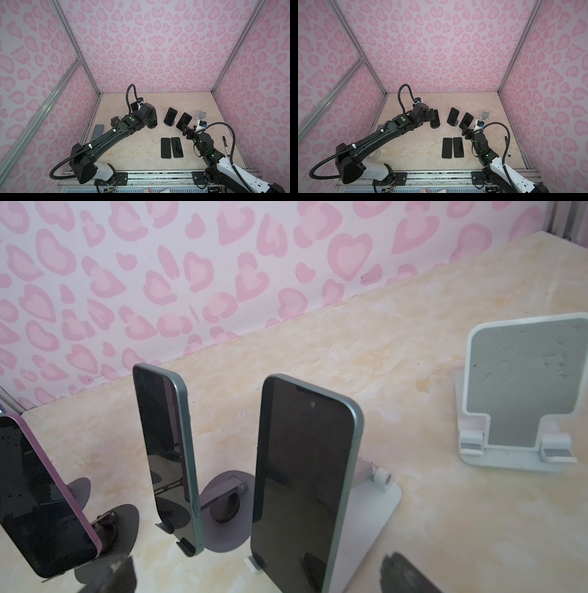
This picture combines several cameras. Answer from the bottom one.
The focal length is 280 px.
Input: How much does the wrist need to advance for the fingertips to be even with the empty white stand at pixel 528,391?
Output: Around 121 millimetres to go.
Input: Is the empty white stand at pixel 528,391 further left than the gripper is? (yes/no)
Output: no
